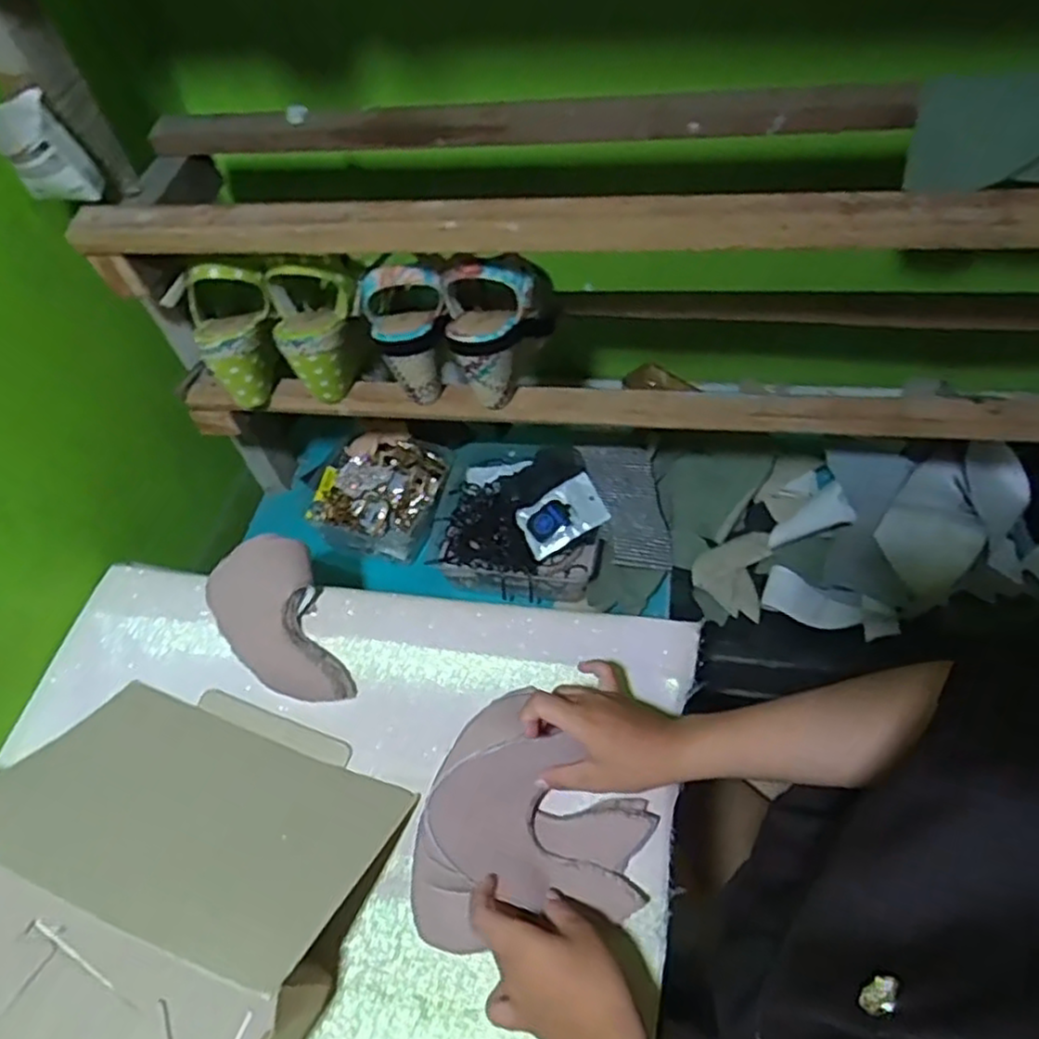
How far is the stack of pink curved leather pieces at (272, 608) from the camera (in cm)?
68.1
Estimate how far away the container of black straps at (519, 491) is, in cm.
86.7
